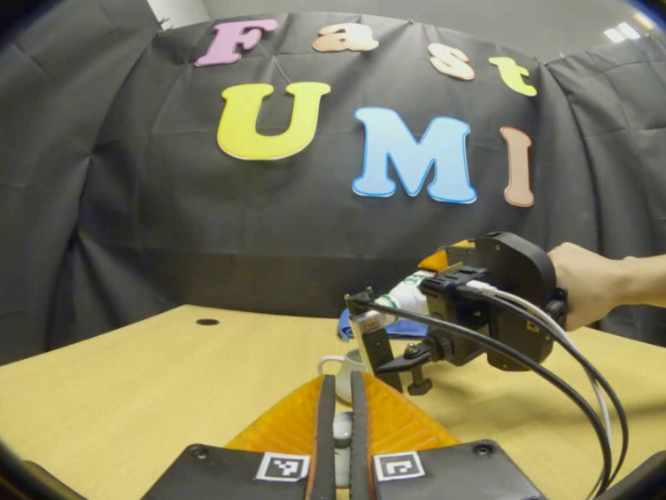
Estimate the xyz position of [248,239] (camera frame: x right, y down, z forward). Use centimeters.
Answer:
(-23.1, -3.2, 74.7)

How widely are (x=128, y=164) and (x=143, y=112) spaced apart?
23.3cm

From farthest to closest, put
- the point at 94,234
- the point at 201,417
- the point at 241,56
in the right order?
the point at 241,56 > the point at 94,234 > the point at 201,417

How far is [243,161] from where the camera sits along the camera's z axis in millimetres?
749

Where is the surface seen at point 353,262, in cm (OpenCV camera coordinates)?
(5.6, 3.9, 76.1)

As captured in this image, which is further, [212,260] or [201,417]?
[212,260]

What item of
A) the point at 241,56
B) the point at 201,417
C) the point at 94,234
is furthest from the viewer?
the point at 241,56

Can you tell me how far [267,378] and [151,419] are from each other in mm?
197

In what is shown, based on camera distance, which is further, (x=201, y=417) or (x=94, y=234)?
(x=94, y=234)

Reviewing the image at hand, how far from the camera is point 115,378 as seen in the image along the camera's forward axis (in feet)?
0.913

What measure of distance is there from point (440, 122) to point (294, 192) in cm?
53.4

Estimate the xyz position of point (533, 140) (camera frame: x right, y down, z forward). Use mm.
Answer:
(756, -476, 796)

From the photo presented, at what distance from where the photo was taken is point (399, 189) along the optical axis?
0.766 meters

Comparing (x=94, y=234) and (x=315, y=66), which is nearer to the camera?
(x=94, y=234)

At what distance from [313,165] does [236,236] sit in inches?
12.11

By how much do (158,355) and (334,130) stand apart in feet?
2.551

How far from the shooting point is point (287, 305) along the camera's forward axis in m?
0.777

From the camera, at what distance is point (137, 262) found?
72.5 cm

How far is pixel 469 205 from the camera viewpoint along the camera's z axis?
2.532 ft

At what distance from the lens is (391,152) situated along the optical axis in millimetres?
768

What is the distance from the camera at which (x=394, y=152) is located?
0.768 m

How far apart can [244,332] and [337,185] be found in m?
0.495

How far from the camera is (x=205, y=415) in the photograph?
0.834 feet
